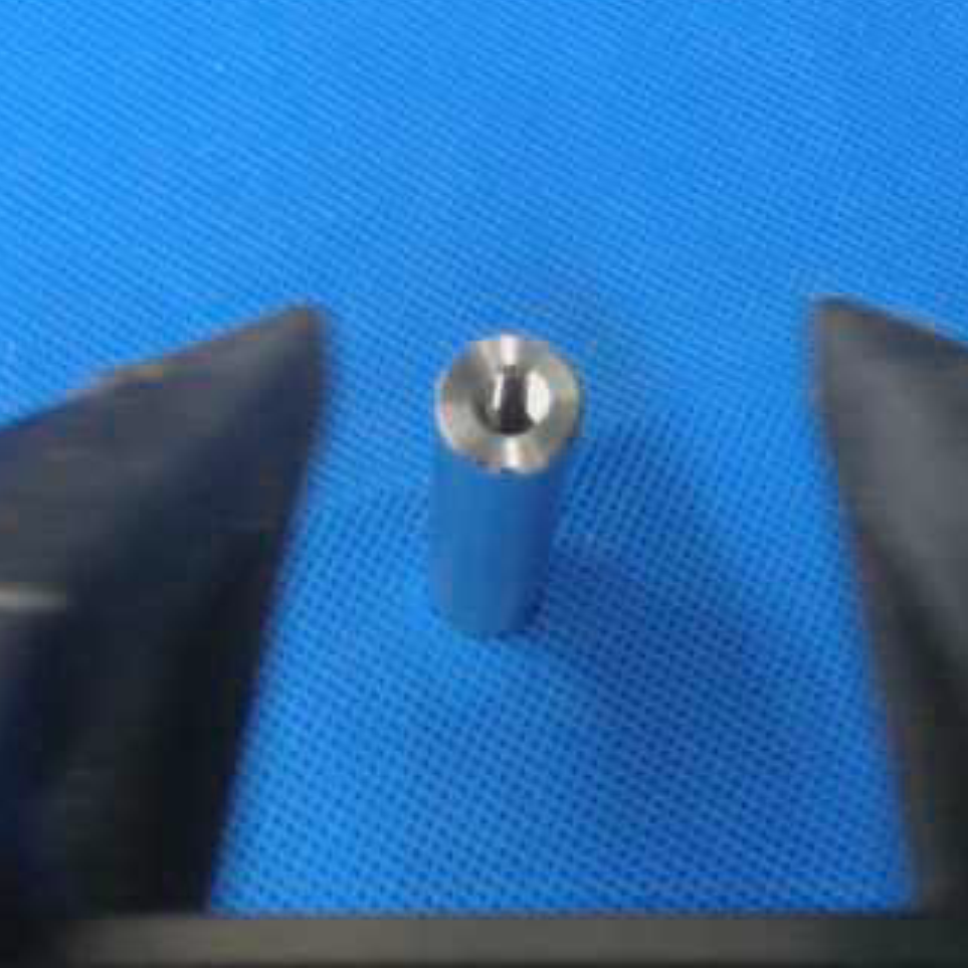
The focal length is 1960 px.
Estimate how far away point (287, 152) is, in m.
0.218
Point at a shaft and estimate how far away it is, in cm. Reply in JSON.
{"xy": [502, 487], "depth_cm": 15.4}
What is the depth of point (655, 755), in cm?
18.8
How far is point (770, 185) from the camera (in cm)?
22.1
